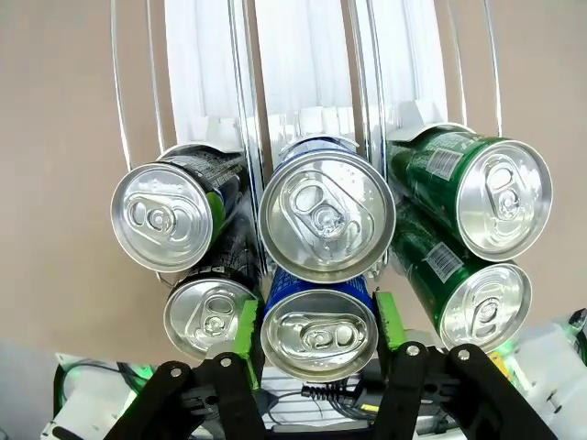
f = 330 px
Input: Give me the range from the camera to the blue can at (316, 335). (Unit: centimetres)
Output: I'd say 12.7 cm.
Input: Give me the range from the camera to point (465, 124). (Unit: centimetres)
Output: The depth is 23.9 cm.
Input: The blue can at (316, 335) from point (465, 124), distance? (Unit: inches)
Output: ~8.4 in
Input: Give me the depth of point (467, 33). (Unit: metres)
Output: It's about 0.215 m away.
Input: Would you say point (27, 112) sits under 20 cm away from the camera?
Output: no
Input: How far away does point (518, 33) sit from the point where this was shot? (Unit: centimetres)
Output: 21.0 cm, roughly.
